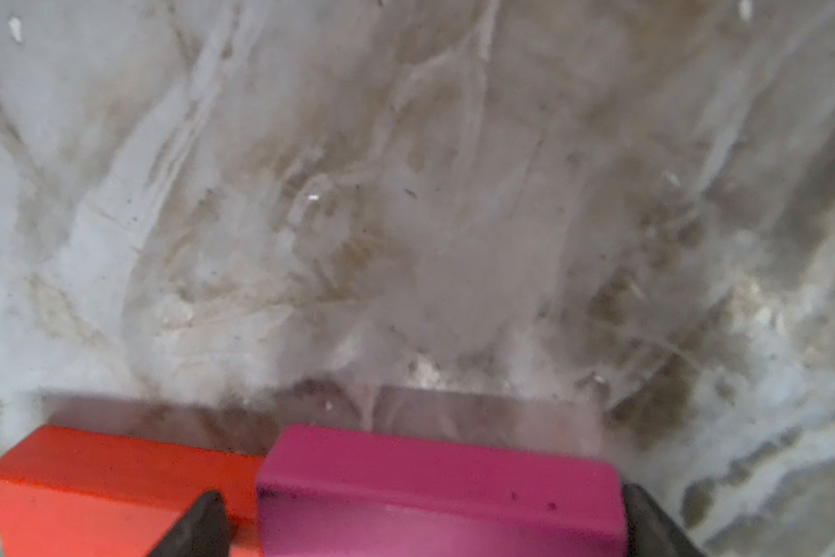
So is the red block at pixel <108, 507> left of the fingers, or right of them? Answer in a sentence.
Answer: To bring the tool in line with the red block at pixel <108, 507>, nudge it left.
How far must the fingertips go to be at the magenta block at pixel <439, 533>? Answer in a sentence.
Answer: The gap between the jaw tips and the magenta block at pixel <439, 533> is about 0.8 centimetres.
